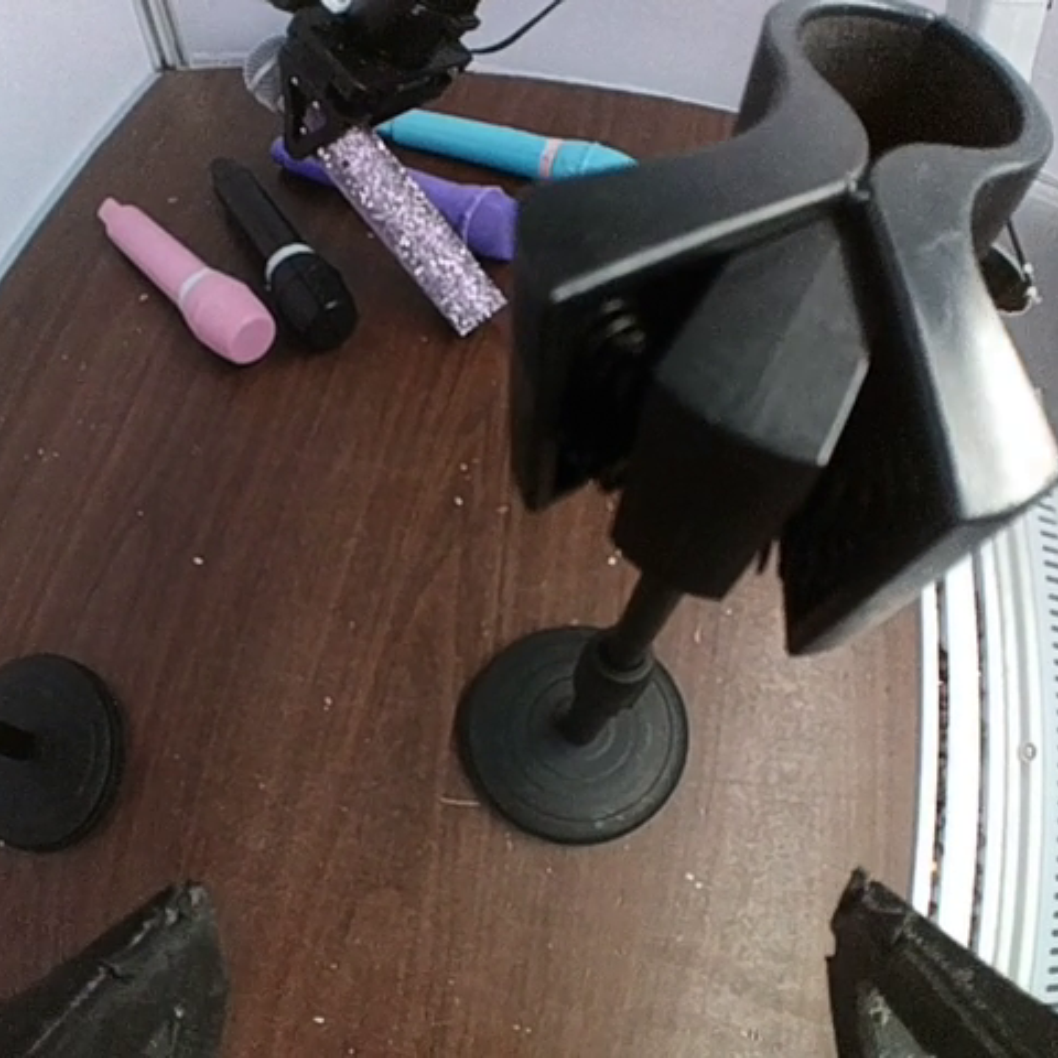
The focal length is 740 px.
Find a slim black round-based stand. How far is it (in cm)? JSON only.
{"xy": [600, 754], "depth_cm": 34.1}
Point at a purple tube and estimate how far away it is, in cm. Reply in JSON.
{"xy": [483, 214], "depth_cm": 45.3}
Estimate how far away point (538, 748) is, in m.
0.342
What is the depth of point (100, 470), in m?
0.413
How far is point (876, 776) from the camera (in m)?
0.352
